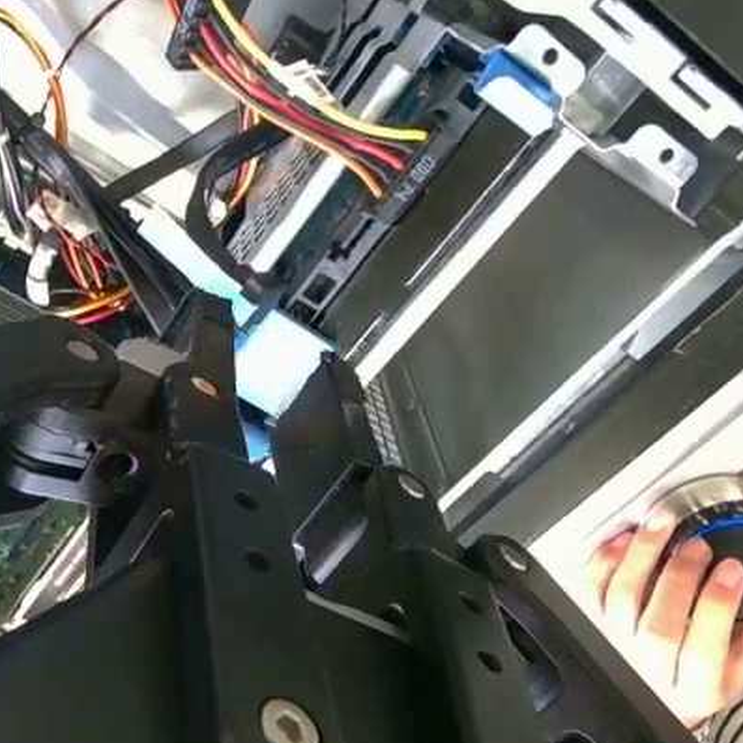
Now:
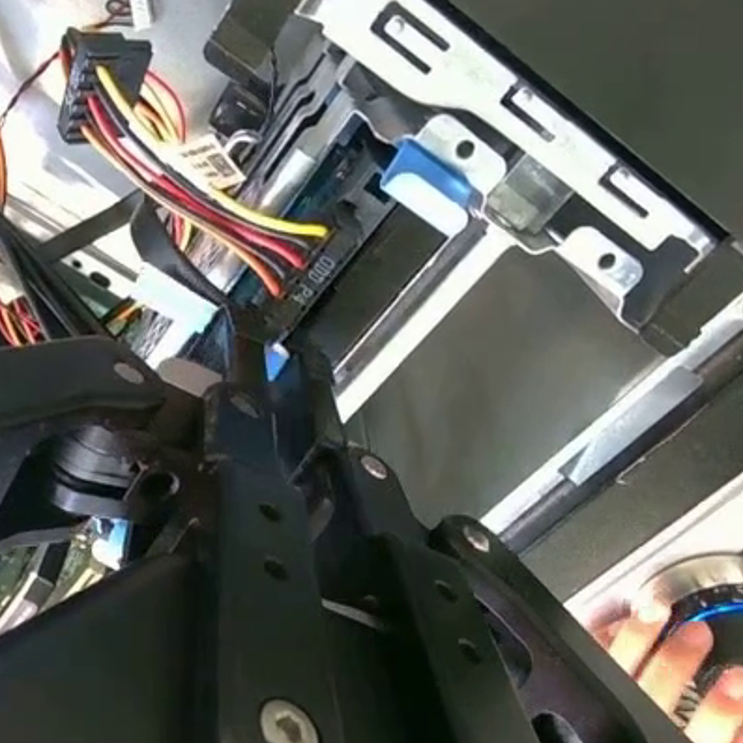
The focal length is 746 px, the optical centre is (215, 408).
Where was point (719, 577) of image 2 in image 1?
[719, 496]
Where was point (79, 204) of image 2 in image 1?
[126, 154]
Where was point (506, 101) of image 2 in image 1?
[595, 7]
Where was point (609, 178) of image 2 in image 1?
[678, 74]
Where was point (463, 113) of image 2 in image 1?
[557, 19]
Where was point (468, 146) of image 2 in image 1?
[553, 54]
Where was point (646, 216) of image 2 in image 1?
[708, 108]
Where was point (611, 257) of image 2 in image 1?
[670, 152]
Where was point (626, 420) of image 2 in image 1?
[681, 297]
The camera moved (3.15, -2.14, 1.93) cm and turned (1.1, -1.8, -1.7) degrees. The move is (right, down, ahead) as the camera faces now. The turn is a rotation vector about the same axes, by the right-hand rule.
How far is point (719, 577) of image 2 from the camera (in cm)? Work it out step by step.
In image 1: (719, 496)
Lens distortion: too large to triangulate
Depth by eye: about 37.1 cm
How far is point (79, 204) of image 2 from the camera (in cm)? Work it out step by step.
In image 1: (126, 154)
Lens distortion: small
Without the rotation = (126, 154) rotated by (-1.1, 1.8, 1.7) degrees = (157, 168)
Parallax in x = 157 - 79 = 78 px
Pixels from centre = 157 - 215 = -58 px
Depth = (focal length * move right - pixels from centre * move ahead) / parallax = (746 * 3.15 - (-58) * 1.93) / 78 = (2349.9 - (-111.94)) / 78 = 2461.84 / 78 = 31.6 cm
